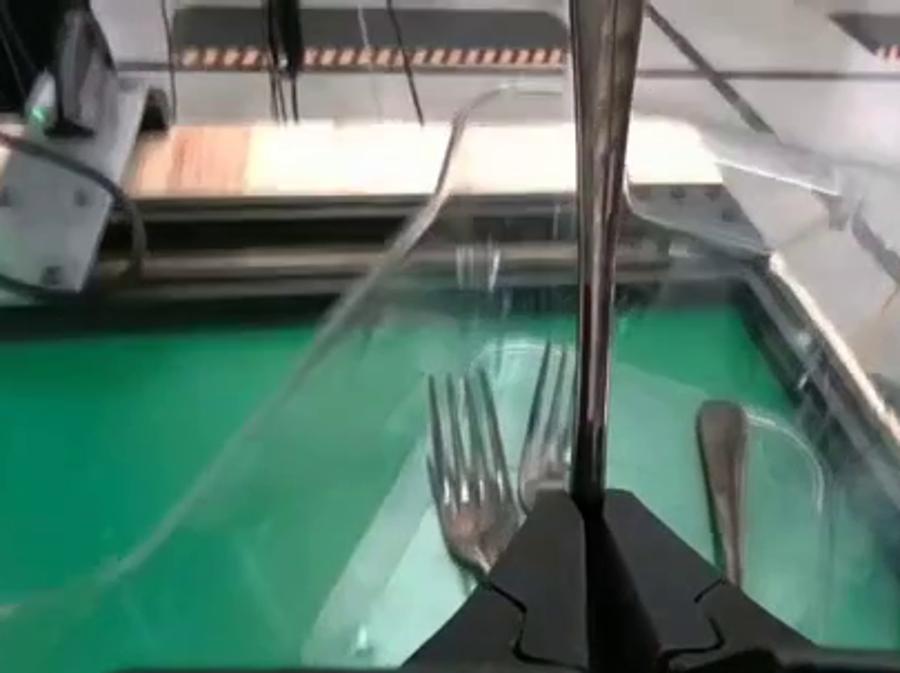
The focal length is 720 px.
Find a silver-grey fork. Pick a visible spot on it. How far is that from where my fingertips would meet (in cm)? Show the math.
Where the fingertips would meet: at (567, 524), depth ≈ 10.9 cm
Silver-grey fork: at (470, 474), depth ≈ 26.3 cm
Forward = object depth - fingertip depth = 26.3 - 10.9 = 15.4 cm
Right of the fingertips ≈ -2.1 cm
Down from the fingertips ≈ 0.8 cm
Total distance = sqrt(forward^2 + right^2 + down^2) = sqrt(15.4^2 + (-2.1)^2 + 0.8^2) = 15.6 cm
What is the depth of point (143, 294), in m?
0.287
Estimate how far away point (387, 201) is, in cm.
34.6
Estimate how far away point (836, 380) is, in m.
0.299
